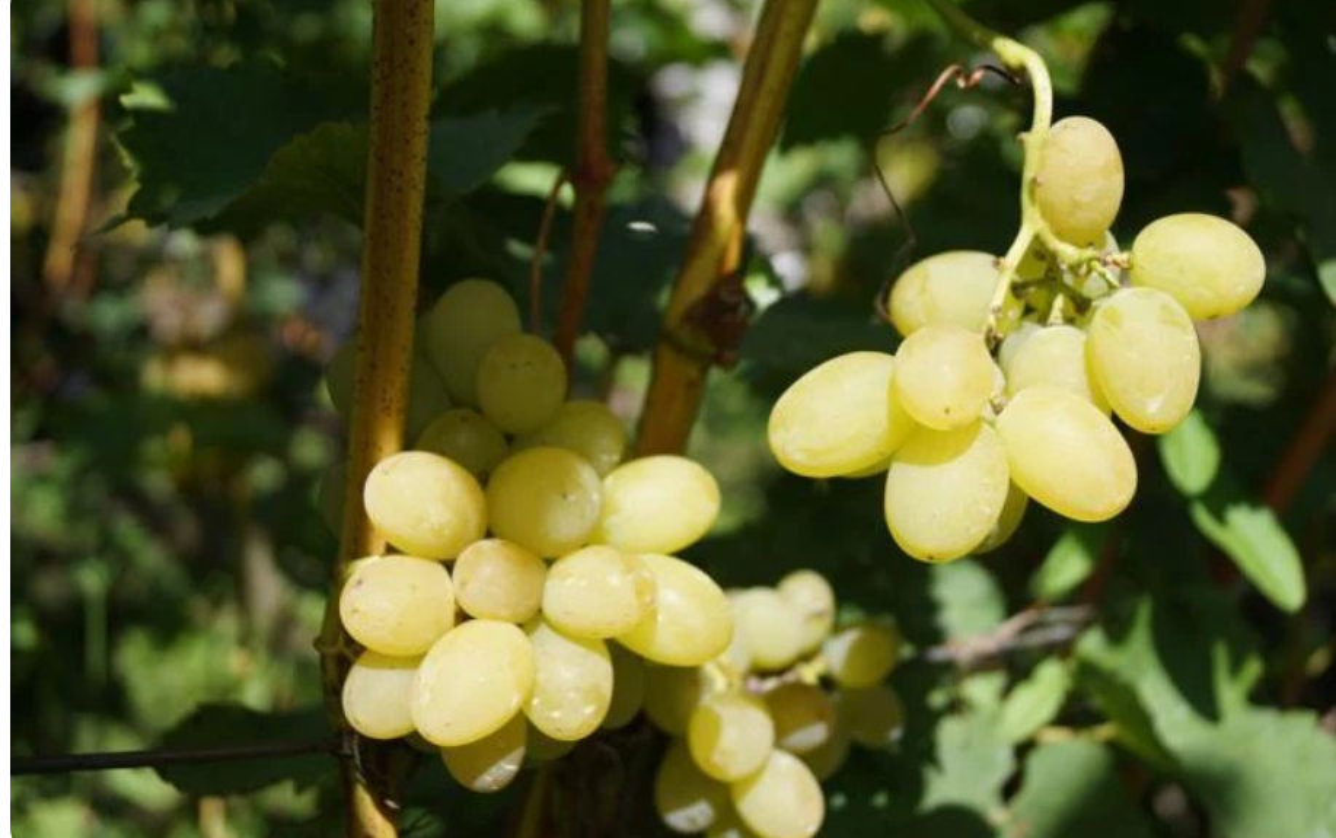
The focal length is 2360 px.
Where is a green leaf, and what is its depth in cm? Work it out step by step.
Location: (241, 733)
Edges: (158, 768), (331, 736)
Apparent size = sqrt((331 - 158)^2 + (768 - 736)^2) = 176 px
True size: about 4.8 cm
Depth = focal length * true size / apparent size = 2360 * 4.8 / 176 = 64.4 cm
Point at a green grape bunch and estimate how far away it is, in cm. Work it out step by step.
Location: (1026, 362)
Edges: (807, 475), (1214, 217)
Apparent size = sqrt((1214 - 807)^2 + (475 - 217)^2) = 482 px
True size: about 9.9 cm
Depth = focal length * true size / apparent size = 2360 * 9.9 / 482 = 48.5 cm
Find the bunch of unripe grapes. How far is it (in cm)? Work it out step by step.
Location: (520, 555)
Edges: (503, 289), (512, 778)
Apparent size = sqrt((512 - 503)^2 + (778 - 289)^2) = 489 px
True size: about 10.5 cm
Depth = focal length * true size / apparent size = 2360 * 10.5 / 489 = 50.7 cm
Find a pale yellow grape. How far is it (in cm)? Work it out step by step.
Location: (839, 417)
Edges: (775, 456), (893, 378)
Apparent size = sqrt((893 - 775)^2 + (456 - 378)^2) = 141 px
True size: about 2.9 cm
Depth = focal length * true size / apparent size = 2360 * 2.9 / 141 = 48.5 cm
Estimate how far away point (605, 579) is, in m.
0.503
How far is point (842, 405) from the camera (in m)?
0.486
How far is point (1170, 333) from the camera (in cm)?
47.6
